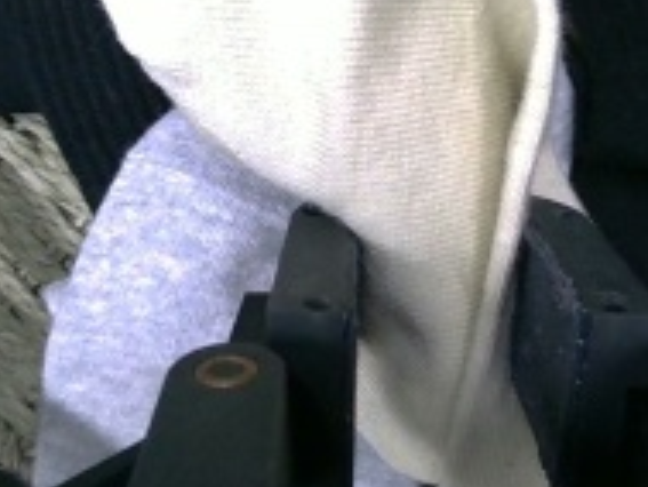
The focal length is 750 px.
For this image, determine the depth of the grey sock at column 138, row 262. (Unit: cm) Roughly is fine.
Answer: 13
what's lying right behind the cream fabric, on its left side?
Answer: light grey heathered fabric
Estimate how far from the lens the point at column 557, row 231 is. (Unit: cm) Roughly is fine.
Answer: 9
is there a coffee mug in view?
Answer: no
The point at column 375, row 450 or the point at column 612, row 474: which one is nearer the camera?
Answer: point at column 612, row 474
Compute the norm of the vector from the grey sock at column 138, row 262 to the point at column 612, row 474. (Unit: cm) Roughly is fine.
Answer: 9
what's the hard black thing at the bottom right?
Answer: a gripper jaw
